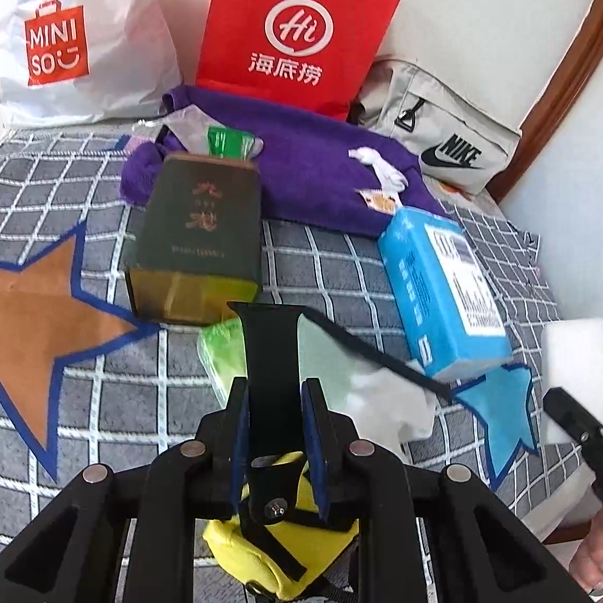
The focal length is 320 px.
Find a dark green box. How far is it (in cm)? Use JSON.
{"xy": [196, 241], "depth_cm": 18.1}
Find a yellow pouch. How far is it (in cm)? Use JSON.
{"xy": [284, 539], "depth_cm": 14.9}
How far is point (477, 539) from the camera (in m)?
0.043
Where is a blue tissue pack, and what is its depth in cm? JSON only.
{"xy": [442, 287], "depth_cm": 23.4}
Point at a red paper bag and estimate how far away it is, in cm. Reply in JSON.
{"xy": [295, 32], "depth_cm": 29.2}
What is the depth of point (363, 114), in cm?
42.8
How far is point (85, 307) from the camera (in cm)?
20.0
